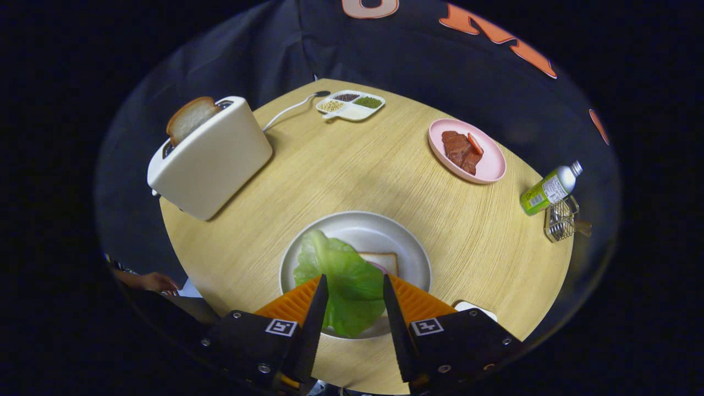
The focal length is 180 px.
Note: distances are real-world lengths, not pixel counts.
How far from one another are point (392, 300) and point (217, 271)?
302mm

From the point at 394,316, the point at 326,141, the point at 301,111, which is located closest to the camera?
the point at 394,316

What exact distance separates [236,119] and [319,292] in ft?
0.897

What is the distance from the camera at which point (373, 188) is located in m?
0.293

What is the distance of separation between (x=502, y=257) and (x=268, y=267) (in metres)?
0.391

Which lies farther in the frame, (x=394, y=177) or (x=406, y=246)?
(x=394, y=177)

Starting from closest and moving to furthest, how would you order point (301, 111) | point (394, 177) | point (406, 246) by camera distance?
point (406, 246) < point (394, 177) < point (301, 111)

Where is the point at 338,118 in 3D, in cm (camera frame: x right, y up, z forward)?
(-4.4, 24.3, 39.2)

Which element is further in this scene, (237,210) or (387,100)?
(387,100)

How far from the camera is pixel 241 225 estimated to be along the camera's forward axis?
0.267m

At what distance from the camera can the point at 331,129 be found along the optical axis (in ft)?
1.213

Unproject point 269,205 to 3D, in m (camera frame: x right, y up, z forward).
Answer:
(-0.147, -0.001, 0.282)

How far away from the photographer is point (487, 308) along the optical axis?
0.616 feet

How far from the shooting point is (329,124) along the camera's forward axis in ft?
1.246

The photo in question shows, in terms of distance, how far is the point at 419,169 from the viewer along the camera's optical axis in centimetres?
31.2

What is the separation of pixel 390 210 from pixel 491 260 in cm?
20.6

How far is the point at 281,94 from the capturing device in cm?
72.8

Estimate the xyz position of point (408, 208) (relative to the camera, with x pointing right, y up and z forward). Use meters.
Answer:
(0.082, -0.005, 0.276)

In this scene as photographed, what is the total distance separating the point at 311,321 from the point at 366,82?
889 millimetres

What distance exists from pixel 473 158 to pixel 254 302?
19.67 inches

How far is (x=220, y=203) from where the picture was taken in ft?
0.855

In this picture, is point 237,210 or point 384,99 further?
point 384,99

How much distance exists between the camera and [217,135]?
0.589ft
